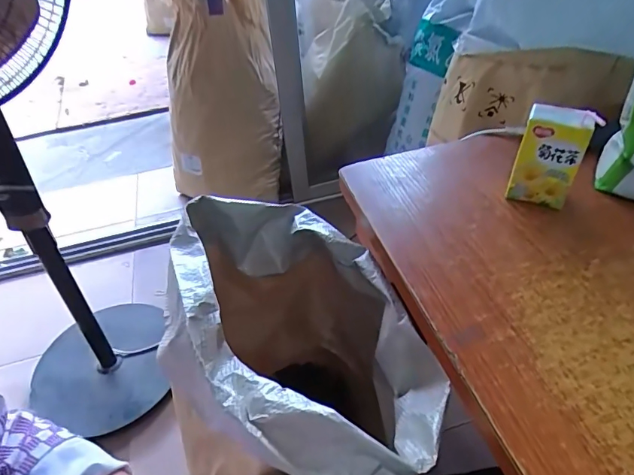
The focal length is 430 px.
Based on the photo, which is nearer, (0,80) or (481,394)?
(481,394)

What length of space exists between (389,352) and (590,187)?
0.323m

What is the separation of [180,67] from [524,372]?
1.168m

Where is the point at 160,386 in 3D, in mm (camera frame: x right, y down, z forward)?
(-368, 351, 1022)

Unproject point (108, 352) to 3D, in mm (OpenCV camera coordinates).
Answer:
(-497, 275, 1036)

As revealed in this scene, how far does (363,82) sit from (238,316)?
907 mm

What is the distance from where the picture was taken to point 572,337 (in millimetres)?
395

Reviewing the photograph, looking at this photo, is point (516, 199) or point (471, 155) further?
point (471, 155)

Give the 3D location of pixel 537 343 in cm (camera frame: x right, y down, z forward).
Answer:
(19.9, 9.6, 39.3)

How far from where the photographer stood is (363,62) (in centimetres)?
127.5

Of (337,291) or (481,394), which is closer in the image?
(481,394)

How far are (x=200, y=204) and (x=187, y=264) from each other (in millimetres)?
114

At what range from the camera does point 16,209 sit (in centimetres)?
74.2

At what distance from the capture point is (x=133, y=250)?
135.5cm

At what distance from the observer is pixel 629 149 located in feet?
1.607

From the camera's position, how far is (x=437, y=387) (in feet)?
1.514

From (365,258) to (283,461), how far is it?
0.255 m

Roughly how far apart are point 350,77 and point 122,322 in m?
0.946

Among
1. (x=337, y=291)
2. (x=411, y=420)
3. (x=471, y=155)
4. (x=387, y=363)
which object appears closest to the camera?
(x=411, y=420)

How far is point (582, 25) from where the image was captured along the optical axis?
0.719 metres

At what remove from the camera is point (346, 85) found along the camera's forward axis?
1.338m

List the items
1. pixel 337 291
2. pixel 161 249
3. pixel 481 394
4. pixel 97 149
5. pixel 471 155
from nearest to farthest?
1. pixel 481 394
2. pixel 471 155
3. pixel 337 291
4. pixel 161 249
5. pixel 97 149

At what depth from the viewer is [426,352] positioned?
18.99 inches
